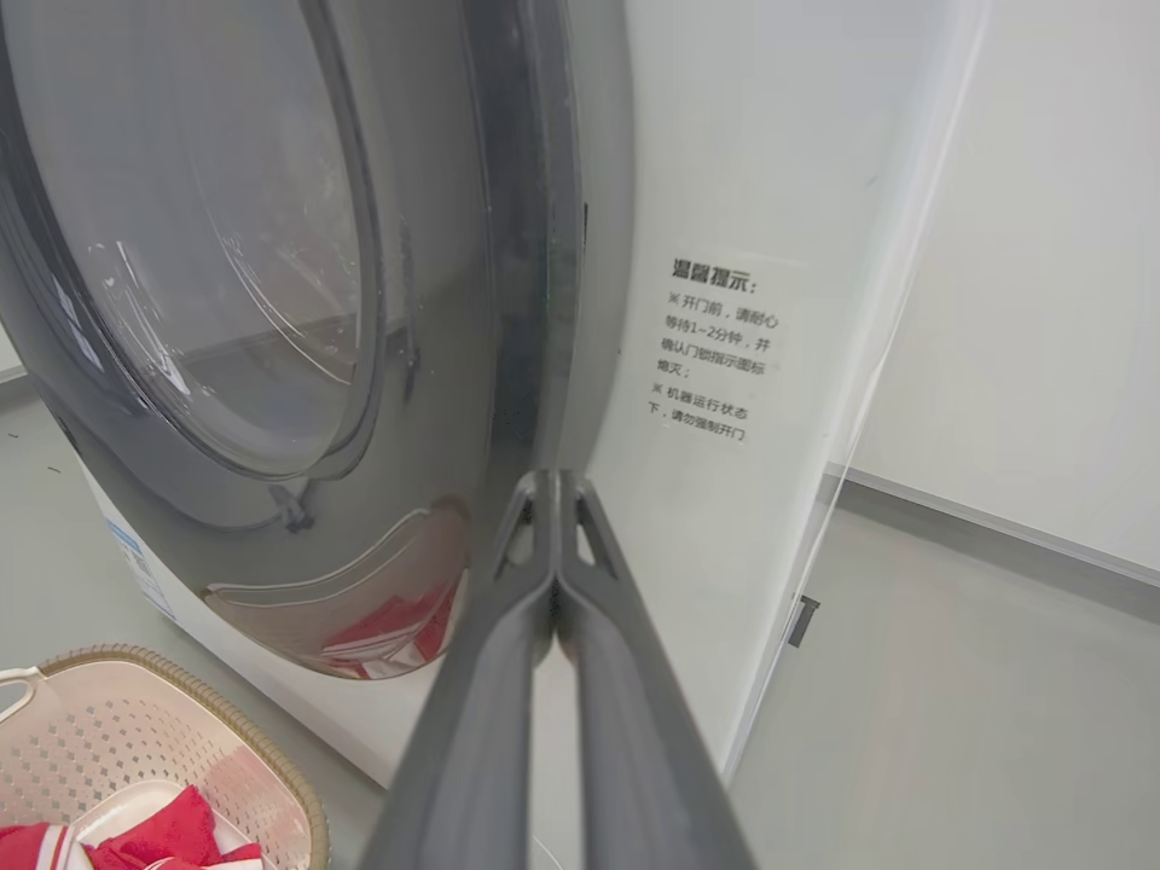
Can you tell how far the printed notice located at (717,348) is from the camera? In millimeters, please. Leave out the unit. 155
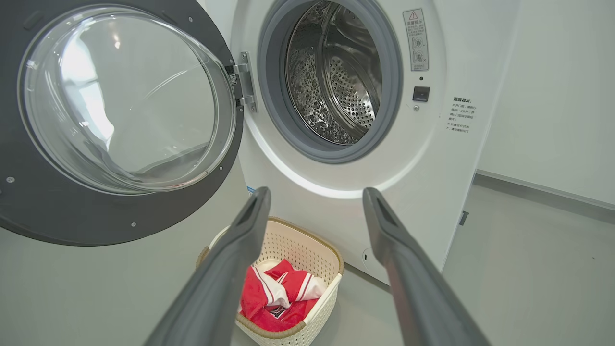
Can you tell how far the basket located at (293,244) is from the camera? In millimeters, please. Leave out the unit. 584
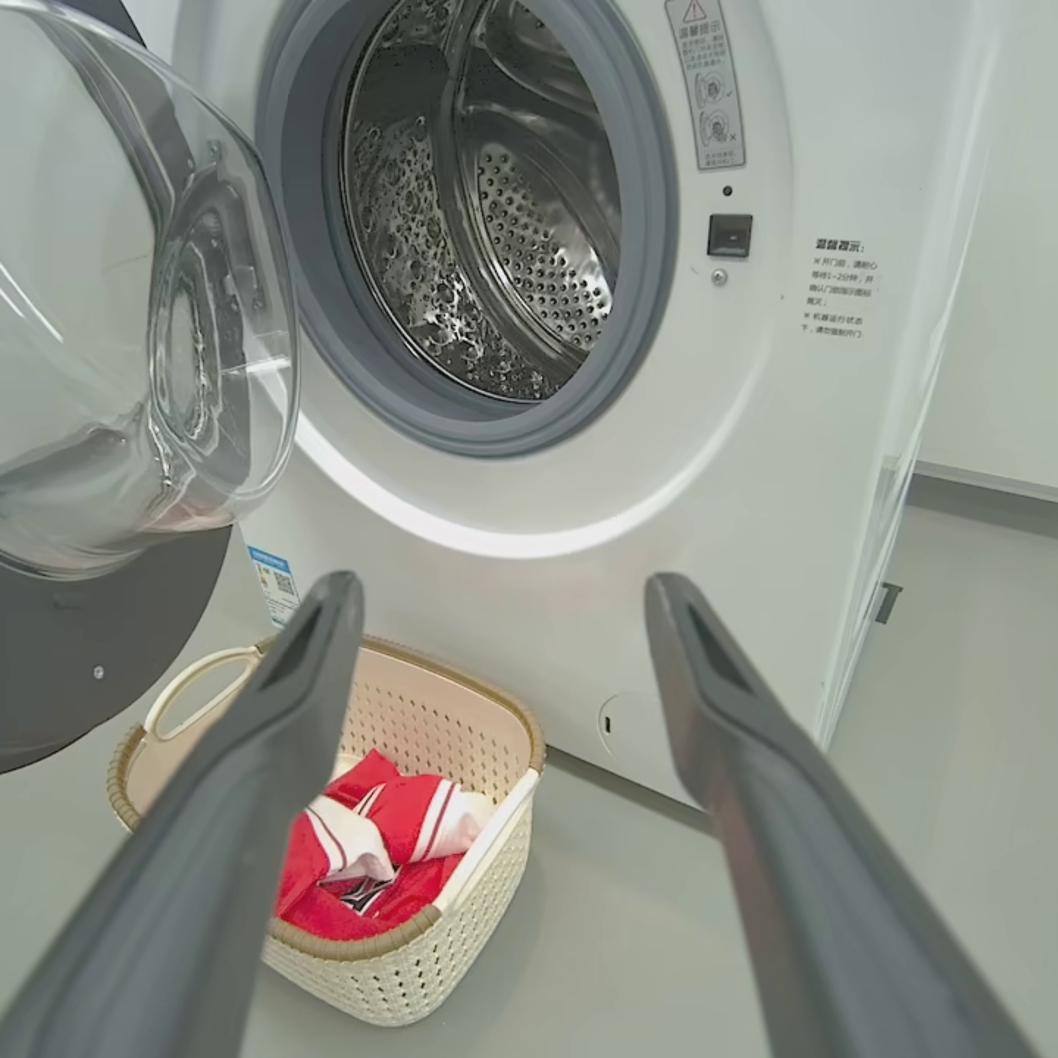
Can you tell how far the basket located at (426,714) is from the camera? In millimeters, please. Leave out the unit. 589
